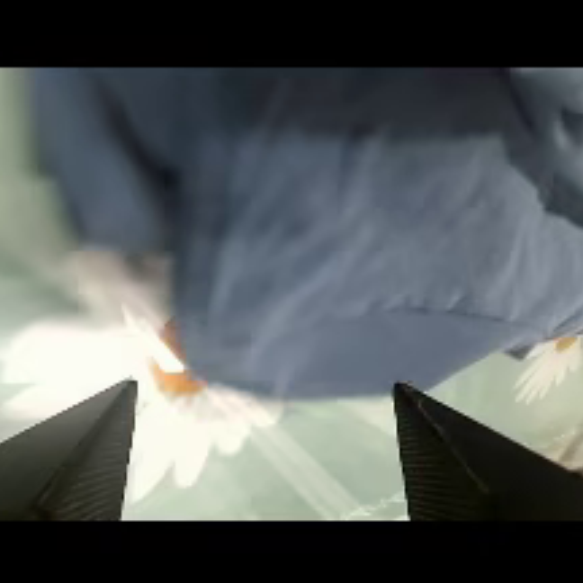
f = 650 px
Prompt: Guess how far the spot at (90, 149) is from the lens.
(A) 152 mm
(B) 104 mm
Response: (A)

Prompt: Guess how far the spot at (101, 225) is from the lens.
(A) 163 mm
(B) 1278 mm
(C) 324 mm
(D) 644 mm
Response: (A)

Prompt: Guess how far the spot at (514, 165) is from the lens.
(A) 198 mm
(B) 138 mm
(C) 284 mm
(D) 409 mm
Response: (C)

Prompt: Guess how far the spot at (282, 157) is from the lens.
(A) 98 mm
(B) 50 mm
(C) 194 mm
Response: (C)

